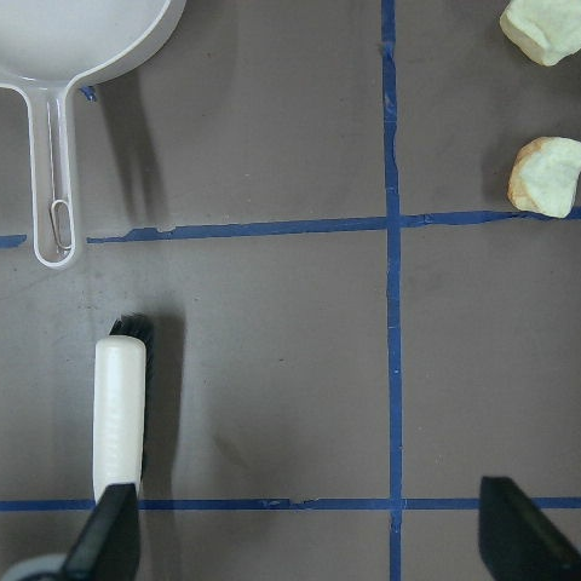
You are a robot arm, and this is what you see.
Q1. If the handle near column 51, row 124 were pushed a little toward the left edge of the frame, would it get farther from the centre?
A1. yes

Q2. Which side of the white dustpan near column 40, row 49 would you tap to send it toward the middle of the picture, right or left?
A2. left

